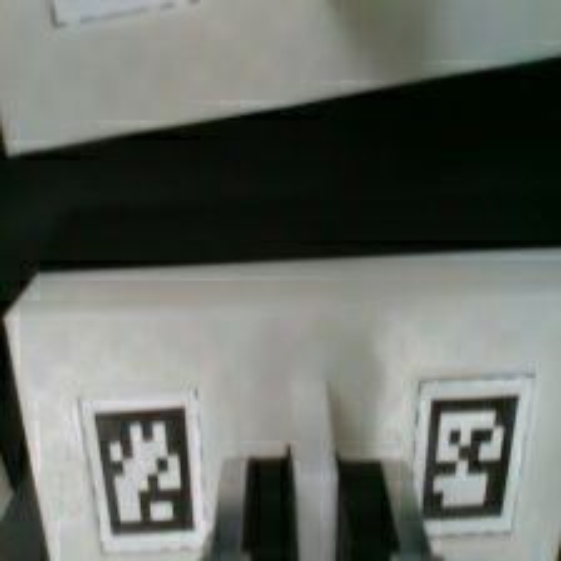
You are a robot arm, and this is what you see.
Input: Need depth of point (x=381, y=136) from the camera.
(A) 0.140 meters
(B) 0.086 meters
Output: B
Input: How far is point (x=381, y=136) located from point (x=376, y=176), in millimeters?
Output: 5 millimeters
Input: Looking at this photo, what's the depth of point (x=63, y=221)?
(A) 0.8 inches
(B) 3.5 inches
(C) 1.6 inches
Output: B
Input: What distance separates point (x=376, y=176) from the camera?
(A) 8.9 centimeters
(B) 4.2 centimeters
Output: A
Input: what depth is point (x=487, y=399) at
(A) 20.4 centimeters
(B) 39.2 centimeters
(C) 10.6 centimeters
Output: C
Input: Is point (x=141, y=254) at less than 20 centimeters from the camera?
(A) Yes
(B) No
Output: A
